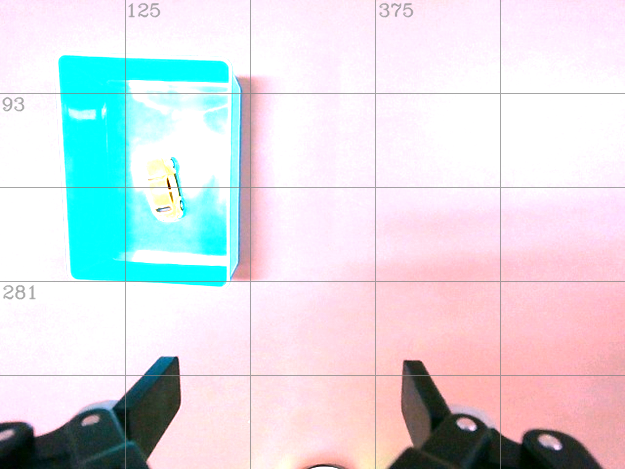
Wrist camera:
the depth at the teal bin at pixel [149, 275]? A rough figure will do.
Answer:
roughly 59 cm
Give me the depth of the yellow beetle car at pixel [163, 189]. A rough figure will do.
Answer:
roughly 59 cm
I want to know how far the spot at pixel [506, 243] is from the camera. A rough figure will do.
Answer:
roughly 64 cm
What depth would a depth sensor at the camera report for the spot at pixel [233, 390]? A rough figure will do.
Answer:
roughly 69 cm
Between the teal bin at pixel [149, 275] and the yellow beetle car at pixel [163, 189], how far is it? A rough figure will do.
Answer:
roughly 14 cm
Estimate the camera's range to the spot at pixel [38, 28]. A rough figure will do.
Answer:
roughly 59 cm
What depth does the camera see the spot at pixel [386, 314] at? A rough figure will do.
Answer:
roughly 66 cm
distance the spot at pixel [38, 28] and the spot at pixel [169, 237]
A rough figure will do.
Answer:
roughly 38 cm
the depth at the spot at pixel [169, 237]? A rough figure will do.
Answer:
roughly 64 cm
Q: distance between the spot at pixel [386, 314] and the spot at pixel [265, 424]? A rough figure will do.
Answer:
roughly 30 cm
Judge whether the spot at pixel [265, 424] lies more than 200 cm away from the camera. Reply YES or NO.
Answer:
NO
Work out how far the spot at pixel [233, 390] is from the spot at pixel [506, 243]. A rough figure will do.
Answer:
roughly 54 cm
